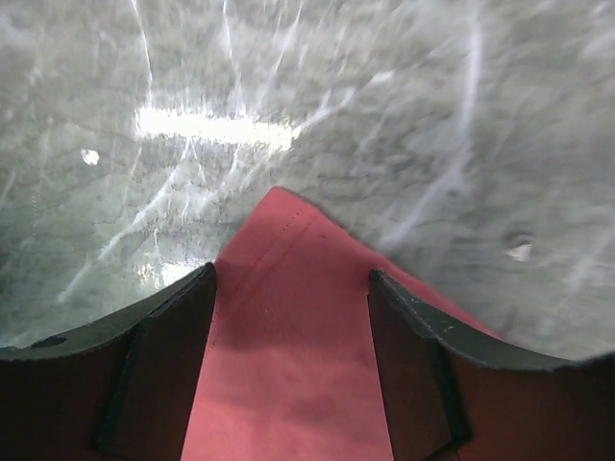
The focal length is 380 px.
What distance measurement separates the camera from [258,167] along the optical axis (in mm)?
149

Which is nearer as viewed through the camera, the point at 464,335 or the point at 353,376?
the point at 464,335

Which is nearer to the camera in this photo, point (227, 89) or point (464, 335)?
point (464, 335)

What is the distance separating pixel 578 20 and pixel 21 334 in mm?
259

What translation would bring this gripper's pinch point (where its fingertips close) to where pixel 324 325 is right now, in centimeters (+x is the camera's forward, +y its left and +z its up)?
(0.9, -1.4, -2.1)

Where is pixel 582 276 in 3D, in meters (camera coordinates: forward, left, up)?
(0.150, -0.112, -0.017)

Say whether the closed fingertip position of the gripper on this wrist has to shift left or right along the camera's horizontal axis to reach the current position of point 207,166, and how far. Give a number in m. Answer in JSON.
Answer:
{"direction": "left", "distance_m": 0.033}

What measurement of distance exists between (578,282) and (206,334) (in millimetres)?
149

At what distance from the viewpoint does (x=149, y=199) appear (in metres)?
0.153

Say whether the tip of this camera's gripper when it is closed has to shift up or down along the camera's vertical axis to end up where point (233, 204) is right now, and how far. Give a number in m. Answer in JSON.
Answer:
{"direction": "up", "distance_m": 0.029}

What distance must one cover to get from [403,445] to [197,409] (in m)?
0.106

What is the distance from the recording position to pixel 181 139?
0.148 m

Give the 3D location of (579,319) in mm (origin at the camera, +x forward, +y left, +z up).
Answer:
(154, -113, -36)

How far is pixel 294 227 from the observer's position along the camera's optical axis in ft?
0.497

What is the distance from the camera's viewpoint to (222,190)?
0.496 feet

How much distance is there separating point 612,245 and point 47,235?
232 millimetres

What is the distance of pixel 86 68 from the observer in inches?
5.68

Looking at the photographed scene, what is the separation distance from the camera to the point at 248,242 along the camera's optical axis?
0.154 meters

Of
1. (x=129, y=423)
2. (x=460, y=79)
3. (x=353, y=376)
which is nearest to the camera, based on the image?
(x=129, y=423)

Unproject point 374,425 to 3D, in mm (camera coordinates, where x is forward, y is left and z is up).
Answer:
(166, -30, -86)

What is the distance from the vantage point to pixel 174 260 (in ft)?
0.519

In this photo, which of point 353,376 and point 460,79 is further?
point 353,376

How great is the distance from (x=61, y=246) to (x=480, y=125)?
178 mm

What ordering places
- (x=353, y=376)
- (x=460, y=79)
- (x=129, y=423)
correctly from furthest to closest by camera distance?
(x=353, y=376), (x=460, y=79), (x=129, y=423)

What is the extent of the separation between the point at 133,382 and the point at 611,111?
0.585 ft

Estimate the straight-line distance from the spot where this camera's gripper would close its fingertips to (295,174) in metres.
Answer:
0.041

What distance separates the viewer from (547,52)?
0.442ft
